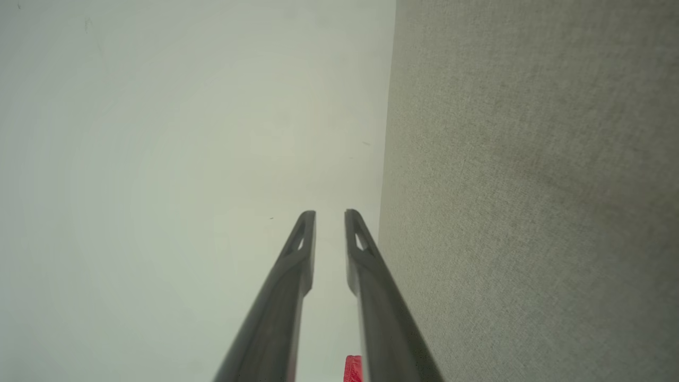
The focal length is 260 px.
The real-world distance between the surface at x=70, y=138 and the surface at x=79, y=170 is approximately 5 centimetres.
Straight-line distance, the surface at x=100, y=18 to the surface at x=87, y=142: 18 centimetres.
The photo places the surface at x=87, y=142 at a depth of 39 centimetres.
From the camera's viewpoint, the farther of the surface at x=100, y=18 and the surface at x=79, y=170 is the surface at x=79, y=170.
